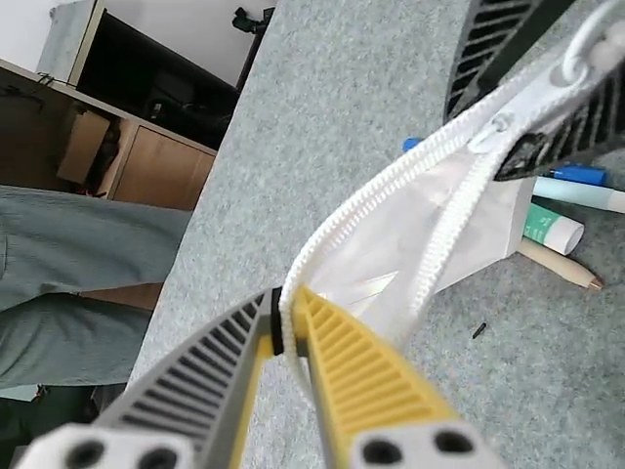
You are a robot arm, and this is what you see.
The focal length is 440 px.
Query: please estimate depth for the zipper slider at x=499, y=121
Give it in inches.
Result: Approx. 5.0 inches
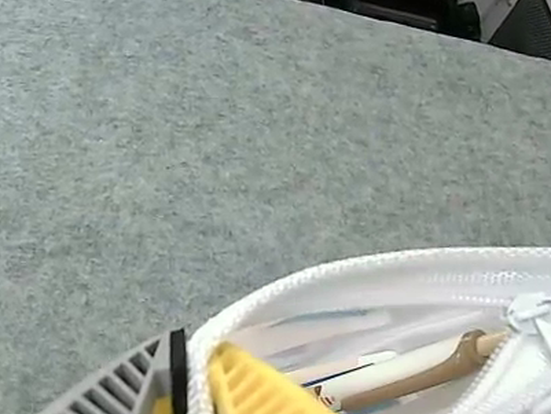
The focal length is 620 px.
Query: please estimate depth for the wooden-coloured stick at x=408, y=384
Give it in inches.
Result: Approx. 6.5 inches
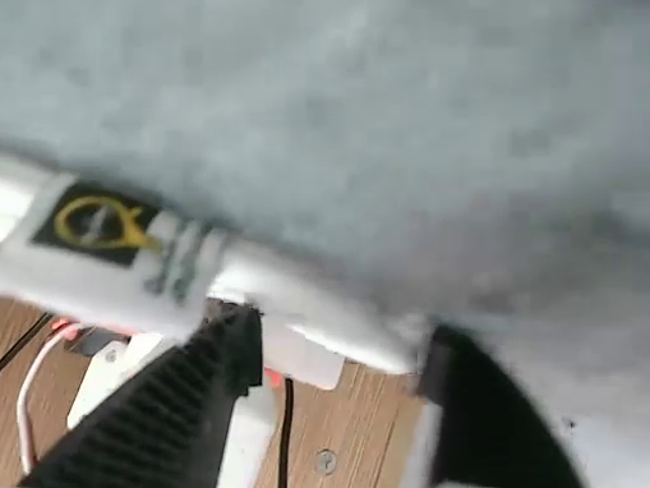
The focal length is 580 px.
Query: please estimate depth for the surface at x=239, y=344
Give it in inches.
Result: Approx. 4.9 inches
